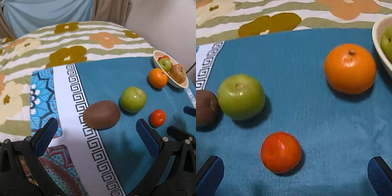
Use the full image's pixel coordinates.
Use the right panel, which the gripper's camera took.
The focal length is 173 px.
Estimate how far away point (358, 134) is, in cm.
17.2
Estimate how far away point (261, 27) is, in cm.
60.6
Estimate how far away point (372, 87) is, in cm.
19.8
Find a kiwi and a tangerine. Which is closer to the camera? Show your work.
Kiwi: pixel (197, 108), depth ≈ 18.2 cm
Tangerine: pixel (281, 152), depth ≈ 14.5 cm
Compare the depths: 14.5 < 18.2
Closer: tangerine
